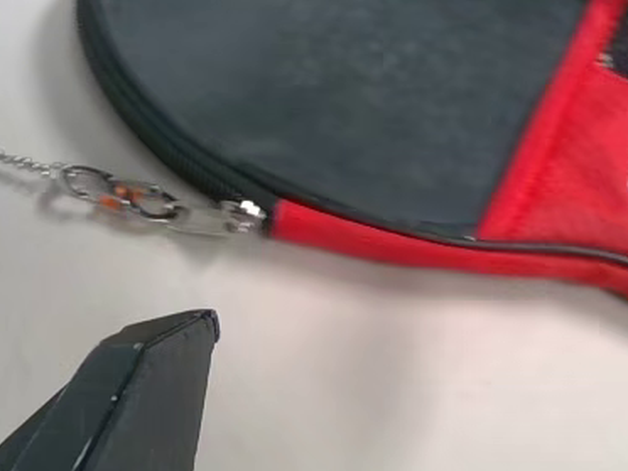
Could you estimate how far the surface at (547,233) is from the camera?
The surface at (547,233) has a depth from the camera of 18.1 centimetres.
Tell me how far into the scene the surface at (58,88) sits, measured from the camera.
The surface at (58,88) lies at roughly 20.7 centimetres from the camera.
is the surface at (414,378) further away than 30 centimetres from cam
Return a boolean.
false
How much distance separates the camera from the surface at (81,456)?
From the viewpoint of this photo, the surface at (81,456) is 6.2 centimetres away.
